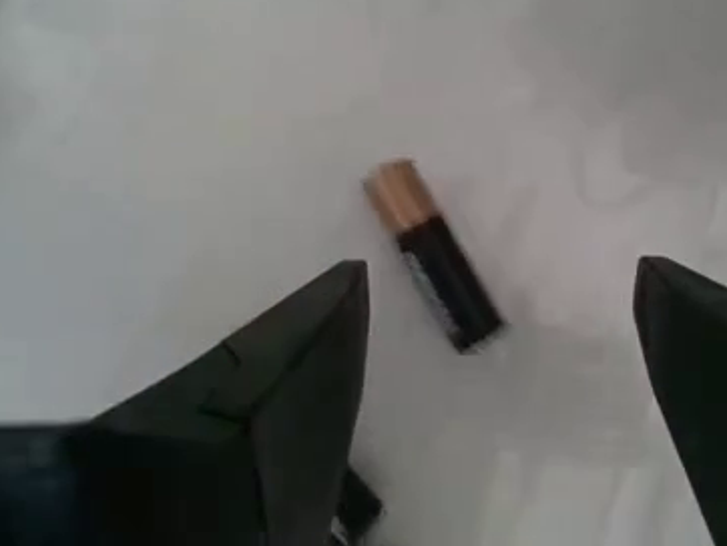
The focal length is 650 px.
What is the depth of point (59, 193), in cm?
16.8
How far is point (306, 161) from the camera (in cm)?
17.3
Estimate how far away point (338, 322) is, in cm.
8.4
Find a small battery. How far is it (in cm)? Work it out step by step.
Pixel: (400, 197)
Endpoints: (381, 165), (483, 342)
Apparent size = √((483 − 381)² + (342 − 165)²) = 204 px
Actual size ≈ 5.0 cm
Depth = focal length × actual size ÷ apparent size = 650 × 5.0 ÷ 204 = 15.9 cm
